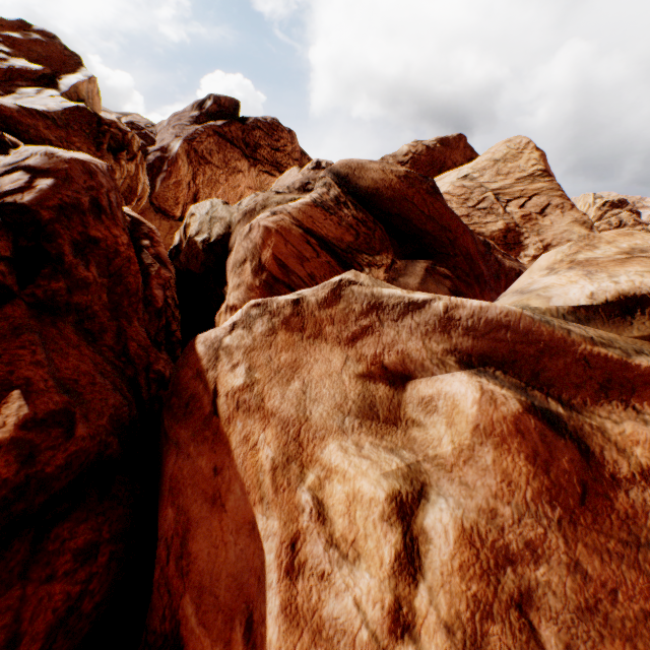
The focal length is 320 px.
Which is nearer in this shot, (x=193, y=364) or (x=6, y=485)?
(x=6, y=485)

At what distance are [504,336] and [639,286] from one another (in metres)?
1.73

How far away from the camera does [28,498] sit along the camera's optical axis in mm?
3734

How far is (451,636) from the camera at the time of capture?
3172 millimetres

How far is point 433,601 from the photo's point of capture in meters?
3.32

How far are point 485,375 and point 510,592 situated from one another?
214cm

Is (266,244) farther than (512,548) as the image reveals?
Yes

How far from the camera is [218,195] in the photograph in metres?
31.6

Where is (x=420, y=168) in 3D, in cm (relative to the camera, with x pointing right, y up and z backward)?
(1704, 2785, -5769)

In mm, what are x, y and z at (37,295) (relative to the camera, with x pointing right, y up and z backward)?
(-4478, 466, -5055)

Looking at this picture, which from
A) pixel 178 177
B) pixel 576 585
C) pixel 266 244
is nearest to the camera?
pixel 576 585

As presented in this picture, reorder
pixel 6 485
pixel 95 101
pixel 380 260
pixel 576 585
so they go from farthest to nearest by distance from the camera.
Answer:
pixel 95 101 → pixel 380 260 → pixel 6 485 → pixel 576 585

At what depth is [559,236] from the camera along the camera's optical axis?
3203 centimetres

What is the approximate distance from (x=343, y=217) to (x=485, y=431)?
8.87m

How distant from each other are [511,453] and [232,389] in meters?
3.96

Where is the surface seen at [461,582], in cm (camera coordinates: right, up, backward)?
(139, -263, -332)

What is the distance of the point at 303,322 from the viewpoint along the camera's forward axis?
5.76 m

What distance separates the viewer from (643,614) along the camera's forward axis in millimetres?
2865

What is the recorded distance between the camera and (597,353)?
3.60 meters

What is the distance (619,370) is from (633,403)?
354 mm

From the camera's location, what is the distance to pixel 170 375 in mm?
9078

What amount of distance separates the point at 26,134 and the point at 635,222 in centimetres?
9291

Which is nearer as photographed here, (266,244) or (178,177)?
(266,244)
